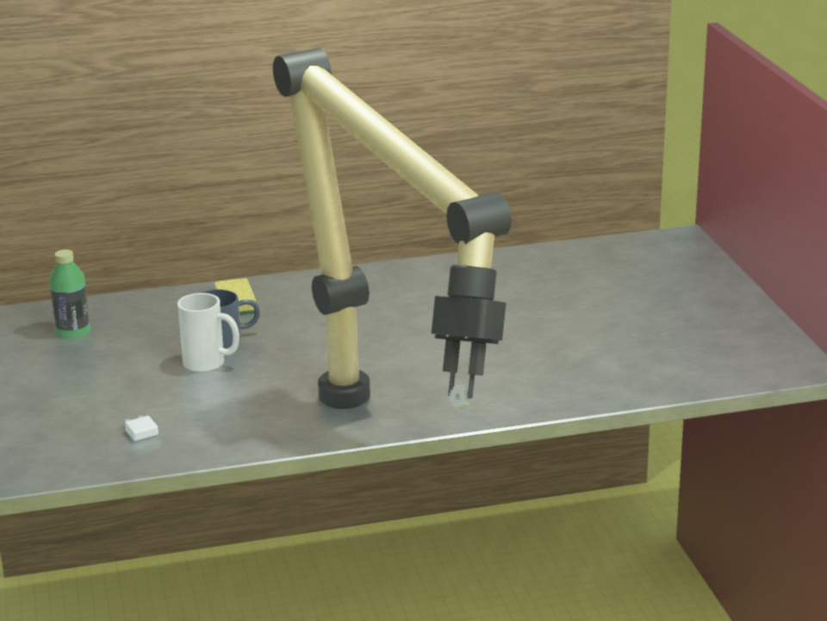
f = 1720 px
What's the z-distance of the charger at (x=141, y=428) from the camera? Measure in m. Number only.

2.69

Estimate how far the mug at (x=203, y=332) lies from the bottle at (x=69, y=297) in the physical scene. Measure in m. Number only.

0.28

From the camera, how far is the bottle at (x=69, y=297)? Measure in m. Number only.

2.98

